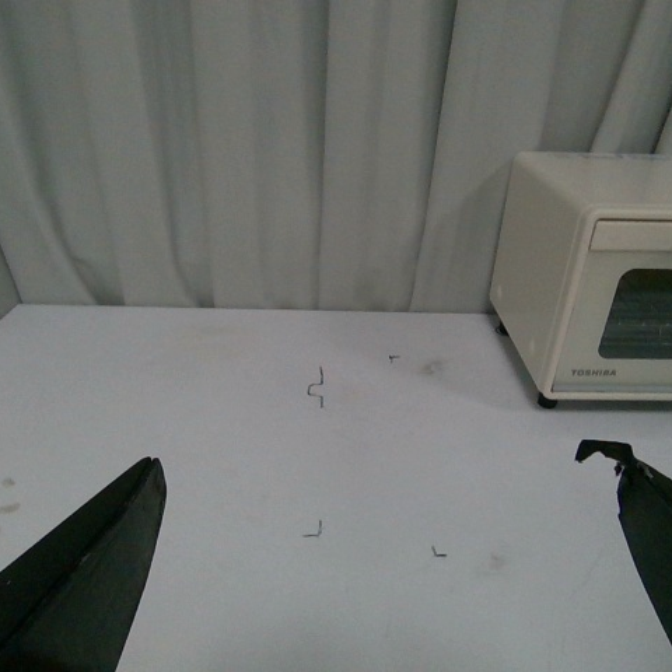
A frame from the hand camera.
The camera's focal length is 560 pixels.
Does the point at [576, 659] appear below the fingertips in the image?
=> Yes
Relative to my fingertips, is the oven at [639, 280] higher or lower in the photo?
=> Higher
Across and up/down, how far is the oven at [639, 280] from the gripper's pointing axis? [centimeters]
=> Right by 24.3 cm; down by 11.2 cm
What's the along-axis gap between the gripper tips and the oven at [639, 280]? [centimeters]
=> Around 33.9 cm
